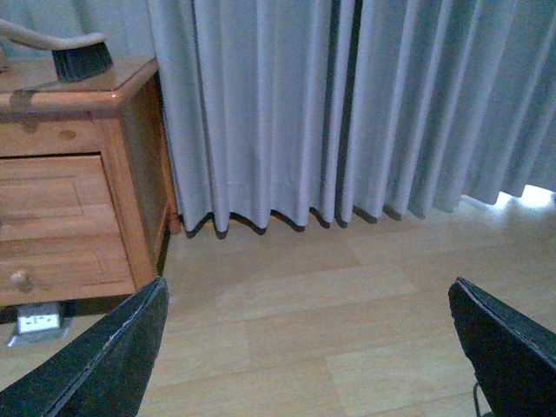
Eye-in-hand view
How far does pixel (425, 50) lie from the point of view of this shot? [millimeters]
About 861 mm from the camera.
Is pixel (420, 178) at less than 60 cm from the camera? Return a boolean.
false
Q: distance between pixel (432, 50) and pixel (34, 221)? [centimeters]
The distance is about 94.8 cm.
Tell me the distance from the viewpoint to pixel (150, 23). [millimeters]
It's about 753 mm away.
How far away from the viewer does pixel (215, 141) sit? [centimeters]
88.0 cm, roughly.
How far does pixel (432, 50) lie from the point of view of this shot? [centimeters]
Depth: 84.9 cm.
